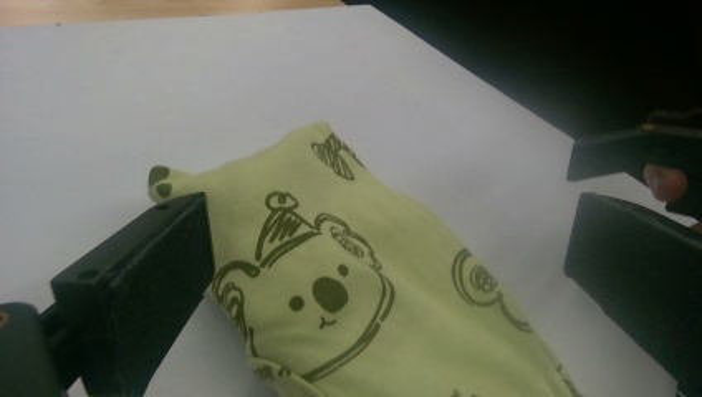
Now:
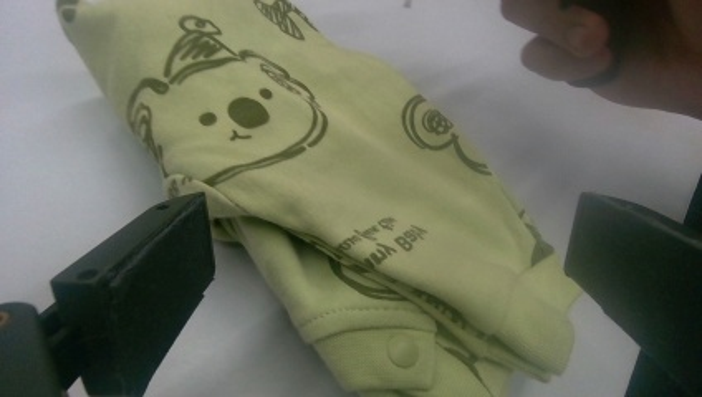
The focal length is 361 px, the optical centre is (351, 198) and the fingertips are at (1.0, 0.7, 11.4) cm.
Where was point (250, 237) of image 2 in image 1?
out of view
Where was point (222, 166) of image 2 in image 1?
[318, 361]
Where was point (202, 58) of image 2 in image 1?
[287, 238]
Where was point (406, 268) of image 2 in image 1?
out of view
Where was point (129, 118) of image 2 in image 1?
[217, 292]
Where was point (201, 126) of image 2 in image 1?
[291, 312]
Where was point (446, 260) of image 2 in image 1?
out of view
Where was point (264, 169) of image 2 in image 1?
[353, 361]
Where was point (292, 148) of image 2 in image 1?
[370, 327]
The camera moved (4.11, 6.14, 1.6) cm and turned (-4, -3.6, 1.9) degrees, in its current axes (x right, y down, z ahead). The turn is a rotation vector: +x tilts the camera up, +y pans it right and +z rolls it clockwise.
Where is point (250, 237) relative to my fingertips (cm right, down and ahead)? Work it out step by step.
Match in image 1: out of view, so can't triangulate
Depth by eye ≈ 12.2 cm
Right of the camera = (x − centre x) × depth / focal length = (250 − 351) × 12.2 / 361 = -3.4 cm
Down from the camera = (y − centre y) × depth / focal length = (237 − 198) × 12.2 / 361 = 1.3 cm
From the fingertips = (right, down, depth) − fingertips = (-3.4, 1.3, 12.2) − (1.0, 0.7, 11.4) = (-4.4, 0.6, 0.8) cm
Between the fingers? maybe
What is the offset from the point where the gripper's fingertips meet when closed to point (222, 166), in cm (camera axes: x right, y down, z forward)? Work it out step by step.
Match in image 1: (318, 361)
Lens distortion: small
Corrected for the turn = (318, 361) rotated by (4, 3.6, -1.9) degrees = (346, 332)
Disparity in y = 332 − 166 = 166 px
Pixels from centre = 332 − 198 = 134 px
Depth = (focal length × move down − pixels from centre × move ahead) / disparity = (361 × 6.14 − 134 × 1.6) / 166 = (2216.54 − 214.4) / 166 = 2002.14 / 166 = 12.1 cm
Right of the camera = (x − centre x) × depth / focal length = (222 − 351) × 12.1 / 361 = -4.3 cm
Down from the camera = (y − centre y) × depth / focal length = (166 − 198) × 12.1 / 361 = -1.1 cm
From the fingertips = (right, down, depth) − fingertips = (-4.3, -1.1, 12.1) − (1.0, 0.7, 11.4) = (-5.3, -1.8, 0.7) cm
Between the fingers? no
